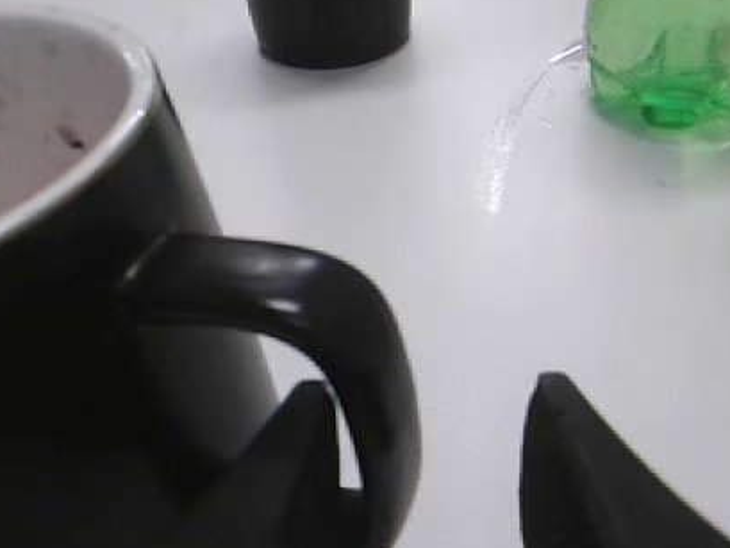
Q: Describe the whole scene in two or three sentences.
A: A black mug with a pale interior fills the left side of the view, standing on a white surface with its handle near the dark gripper fingers. Behind it, the lower part of a black, rounded object is visible at the top, and a see-through green object sits at the top right.
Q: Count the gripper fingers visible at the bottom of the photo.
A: There are two gripper fingers visible.
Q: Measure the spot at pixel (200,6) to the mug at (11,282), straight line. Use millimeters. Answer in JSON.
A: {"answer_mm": 305}
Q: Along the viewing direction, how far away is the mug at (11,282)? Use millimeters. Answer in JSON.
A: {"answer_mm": 96}
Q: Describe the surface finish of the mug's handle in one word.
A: Glossy
